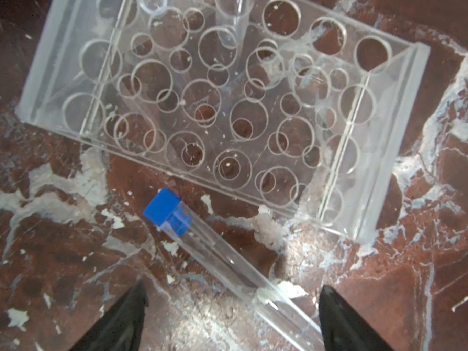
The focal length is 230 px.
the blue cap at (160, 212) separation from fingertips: 1.8in.
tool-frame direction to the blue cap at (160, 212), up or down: Up.
